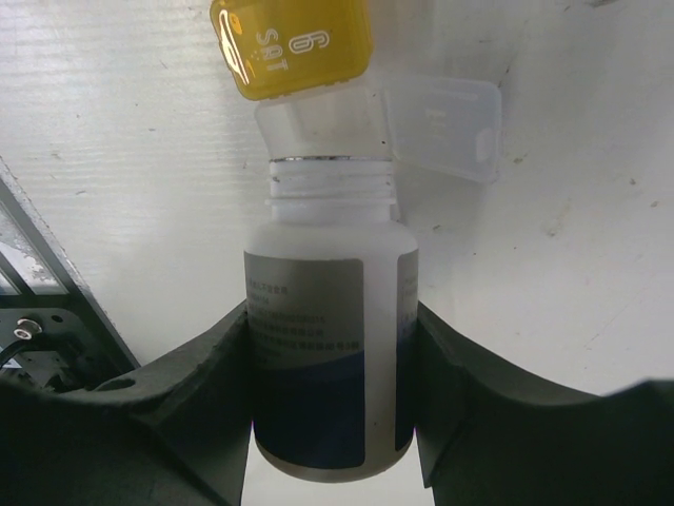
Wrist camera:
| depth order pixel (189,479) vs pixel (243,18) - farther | pixel (243,18) |
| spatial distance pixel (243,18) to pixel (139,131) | 7 cm |
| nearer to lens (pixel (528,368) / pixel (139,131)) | pixel (139,131) |
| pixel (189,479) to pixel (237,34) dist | 11 cm |
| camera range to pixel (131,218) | 19 cm |
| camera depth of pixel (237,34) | 11 cm |
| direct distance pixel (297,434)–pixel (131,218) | 13 cm |
